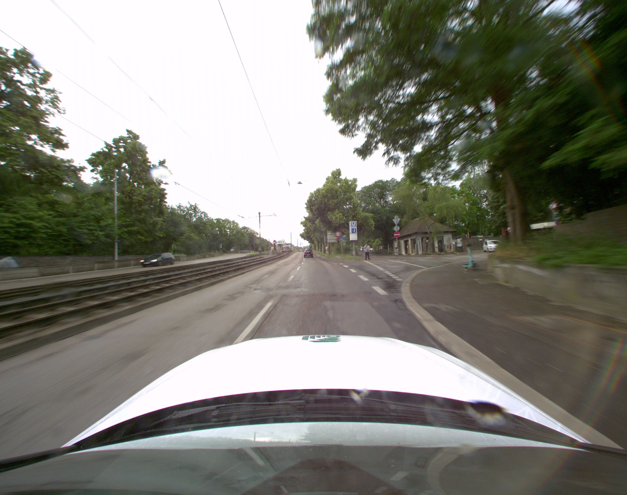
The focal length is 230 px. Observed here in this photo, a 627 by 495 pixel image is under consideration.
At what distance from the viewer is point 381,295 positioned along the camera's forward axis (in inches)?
286

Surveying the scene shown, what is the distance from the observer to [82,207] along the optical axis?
73.5ft

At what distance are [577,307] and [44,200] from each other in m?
33.4

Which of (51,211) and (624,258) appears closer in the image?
(624,258)

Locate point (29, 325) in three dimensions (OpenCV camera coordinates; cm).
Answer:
(-542, 147, 441)

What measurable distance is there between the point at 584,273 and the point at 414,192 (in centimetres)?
2758

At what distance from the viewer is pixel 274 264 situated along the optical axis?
71.6ft

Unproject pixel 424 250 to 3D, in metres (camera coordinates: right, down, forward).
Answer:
(14.50, 0.57, 32.05)

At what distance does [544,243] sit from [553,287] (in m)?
3.02

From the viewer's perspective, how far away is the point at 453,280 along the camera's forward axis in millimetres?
8968

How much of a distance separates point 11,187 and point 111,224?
7.51 meters

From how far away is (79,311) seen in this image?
531 cm

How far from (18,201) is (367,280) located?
25.7 metres

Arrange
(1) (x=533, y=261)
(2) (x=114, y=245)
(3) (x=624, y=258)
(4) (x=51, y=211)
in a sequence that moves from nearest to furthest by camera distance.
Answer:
(3) (x=624, y=258), (1) (x=533, y=261), (4) (x=51, y=211), (2) (x=114, y=245)

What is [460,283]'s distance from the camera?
26.4 ft

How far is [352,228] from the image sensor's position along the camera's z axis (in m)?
26.8

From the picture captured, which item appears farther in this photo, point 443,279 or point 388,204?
point 388,204

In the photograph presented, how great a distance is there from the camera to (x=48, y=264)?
19.0 m

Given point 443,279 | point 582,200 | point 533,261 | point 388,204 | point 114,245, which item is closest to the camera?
point 533,261

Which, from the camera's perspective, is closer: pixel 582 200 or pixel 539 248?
pixel 539 248

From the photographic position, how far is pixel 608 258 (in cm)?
424

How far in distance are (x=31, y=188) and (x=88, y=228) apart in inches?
196

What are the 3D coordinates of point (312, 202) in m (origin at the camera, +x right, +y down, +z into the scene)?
(-0.77, -5.79, 31.31)
